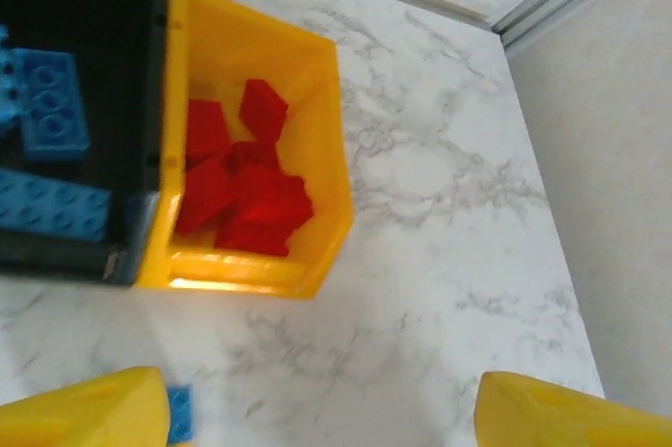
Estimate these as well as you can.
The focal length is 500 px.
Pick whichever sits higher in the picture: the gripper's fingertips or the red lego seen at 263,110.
The red lego seen at 263,110
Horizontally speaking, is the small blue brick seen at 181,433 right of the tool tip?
No
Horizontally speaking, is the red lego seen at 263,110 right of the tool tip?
No
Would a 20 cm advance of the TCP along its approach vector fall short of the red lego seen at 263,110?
Yes
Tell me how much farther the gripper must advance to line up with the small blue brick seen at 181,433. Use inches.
4.7 in
